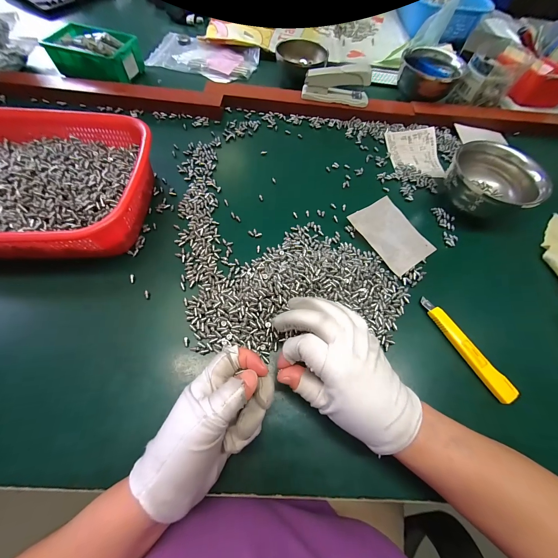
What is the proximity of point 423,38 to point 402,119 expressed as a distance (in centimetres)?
27.5

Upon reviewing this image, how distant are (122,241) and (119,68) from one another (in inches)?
15.62

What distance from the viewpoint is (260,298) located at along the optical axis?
275mm

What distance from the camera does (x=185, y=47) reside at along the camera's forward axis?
56.2 cm

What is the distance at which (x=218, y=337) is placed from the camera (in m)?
0.264

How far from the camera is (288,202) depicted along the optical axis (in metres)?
0.365

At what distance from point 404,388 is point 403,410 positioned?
2.4 centimetres

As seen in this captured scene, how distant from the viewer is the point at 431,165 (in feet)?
1.403

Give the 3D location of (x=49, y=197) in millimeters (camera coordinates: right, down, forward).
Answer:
(-268, -95, 277)

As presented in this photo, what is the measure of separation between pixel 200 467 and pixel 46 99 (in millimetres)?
659

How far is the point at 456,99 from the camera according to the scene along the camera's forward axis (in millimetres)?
506

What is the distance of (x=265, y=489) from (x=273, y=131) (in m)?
0.518

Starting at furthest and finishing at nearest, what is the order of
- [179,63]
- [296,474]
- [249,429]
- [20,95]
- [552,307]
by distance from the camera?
[179,63]
[20,95]
[552,307]
[296,474]
[249,429]

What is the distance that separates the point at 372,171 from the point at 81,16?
0.860m

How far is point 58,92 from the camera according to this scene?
17.66 inches

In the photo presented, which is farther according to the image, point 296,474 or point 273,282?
point 273,282

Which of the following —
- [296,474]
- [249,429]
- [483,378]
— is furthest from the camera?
[483,378]

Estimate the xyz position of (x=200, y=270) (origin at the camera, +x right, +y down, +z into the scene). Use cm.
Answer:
(-9.9, -1.1, 29.8)

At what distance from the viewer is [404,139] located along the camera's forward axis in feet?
1.464

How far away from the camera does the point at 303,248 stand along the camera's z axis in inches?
12.76

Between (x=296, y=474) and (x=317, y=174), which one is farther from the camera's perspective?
(x=317, y=174)

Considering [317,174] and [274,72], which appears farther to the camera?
[274,72]

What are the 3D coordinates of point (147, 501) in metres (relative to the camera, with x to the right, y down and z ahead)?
(-0.084, 0.141, 0.151)
